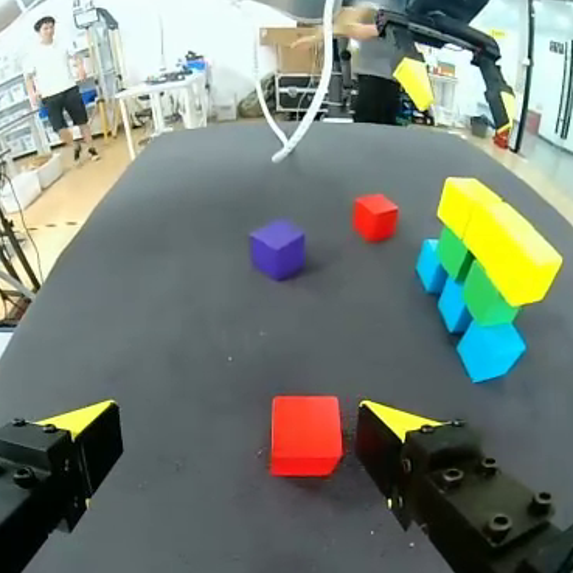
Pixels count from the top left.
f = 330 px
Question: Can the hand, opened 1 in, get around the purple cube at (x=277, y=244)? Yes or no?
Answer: No.

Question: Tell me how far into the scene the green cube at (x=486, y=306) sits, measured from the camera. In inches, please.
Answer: Approx. 6.1 in.

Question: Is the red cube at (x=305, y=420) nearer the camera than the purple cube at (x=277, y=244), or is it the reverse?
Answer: The red cube.

